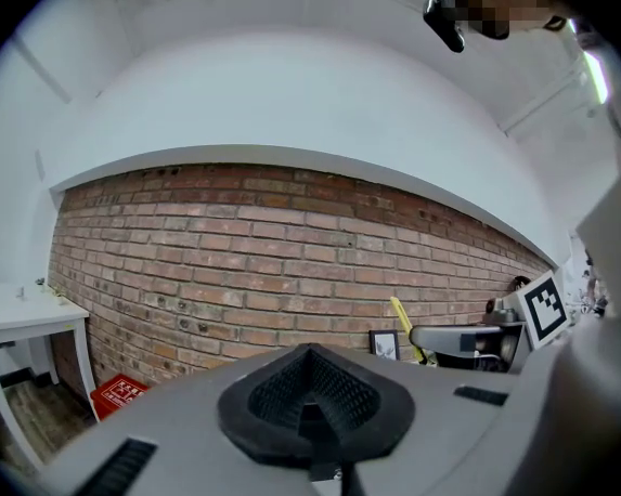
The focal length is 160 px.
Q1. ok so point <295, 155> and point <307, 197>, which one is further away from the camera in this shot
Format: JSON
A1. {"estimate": "point <307, 197>"}

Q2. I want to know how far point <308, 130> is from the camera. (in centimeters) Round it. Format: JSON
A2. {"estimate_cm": 47}

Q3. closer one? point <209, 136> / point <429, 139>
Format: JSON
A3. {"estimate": "point <209, 136>"}

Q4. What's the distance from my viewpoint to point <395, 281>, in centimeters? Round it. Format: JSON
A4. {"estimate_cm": 57}

